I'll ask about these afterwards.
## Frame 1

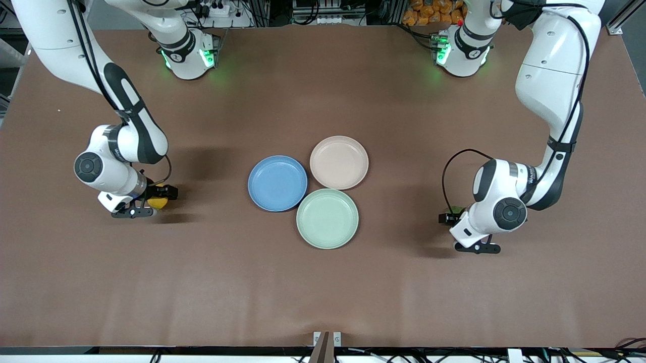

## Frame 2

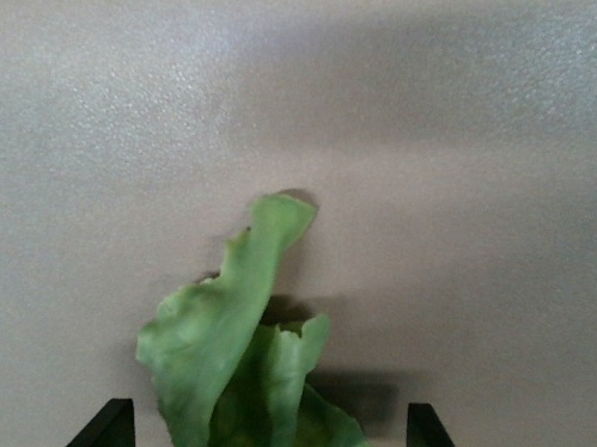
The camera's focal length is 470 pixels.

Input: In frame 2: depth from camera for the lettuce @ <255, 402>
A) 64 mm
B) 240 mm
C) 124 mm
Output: C
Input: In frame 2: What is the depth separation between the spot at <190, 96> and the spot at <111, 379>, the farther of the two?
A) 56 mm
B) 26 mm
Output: B
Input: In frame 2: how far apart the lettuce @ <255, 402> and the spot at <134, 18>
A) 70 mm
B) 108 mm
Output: B
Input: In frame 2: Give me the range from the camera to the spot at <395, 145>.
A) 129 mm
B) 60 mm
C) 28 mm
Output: A
